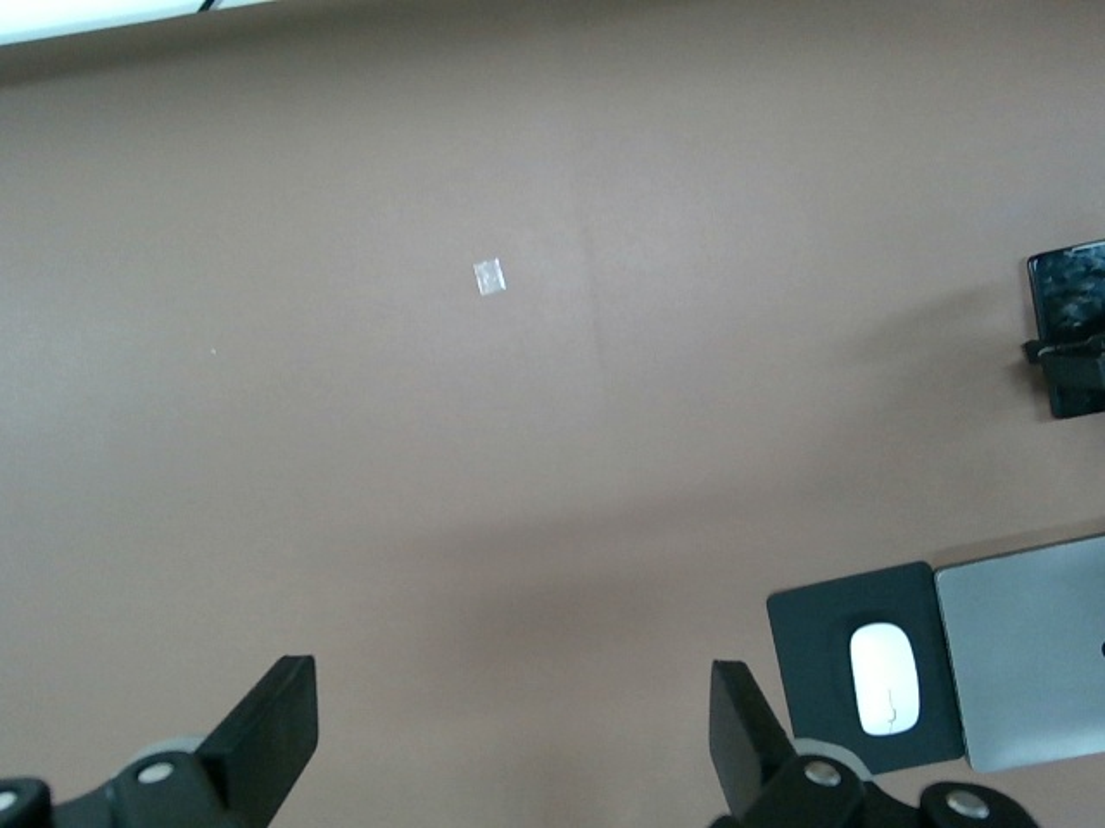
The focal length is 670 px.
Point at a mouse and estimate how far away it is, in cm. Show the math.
Location: (884, 668)
Opposite edges: (878, 624), (892, 733)
Span in pixels = sqrt((892 - 878)^2 + (733 - 624)^2) = 110 px
True span ≈ 11.1 cm
Depth = focal length * true span / span in pixels = 670 * 11.1 / 110 = 67.6 cm
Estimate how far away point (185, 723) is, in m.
0.68
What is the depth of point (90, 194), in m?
0.64
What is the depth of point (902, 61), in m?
0.60
